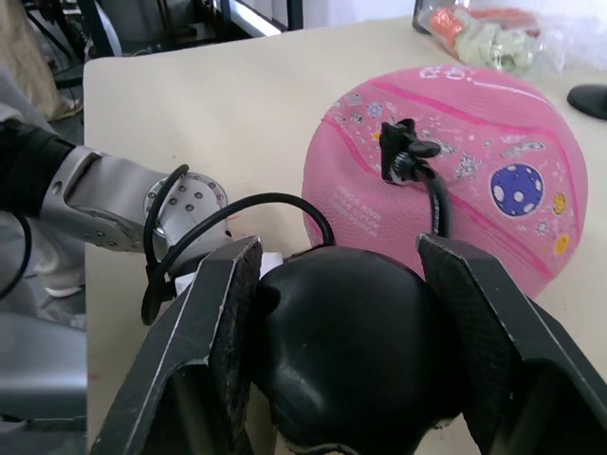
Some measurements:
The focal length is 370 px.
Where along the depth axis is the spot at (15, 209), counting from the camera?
approximately 23.6 centimeters

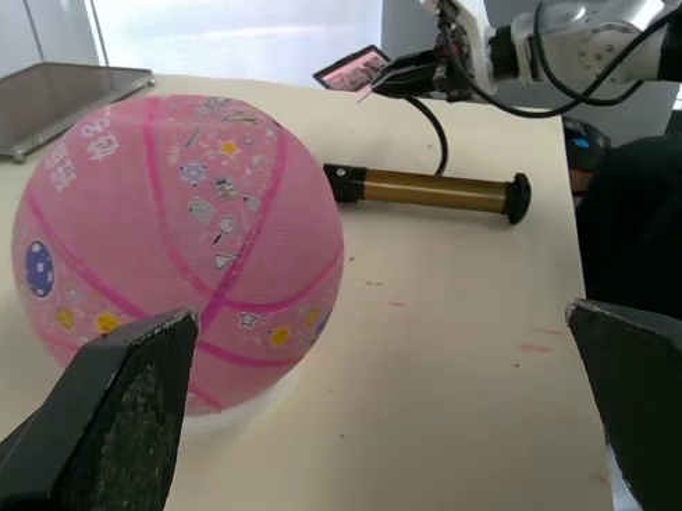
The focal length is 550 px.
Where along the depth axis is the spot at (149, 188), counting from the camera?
approximately 22.9 centimeters

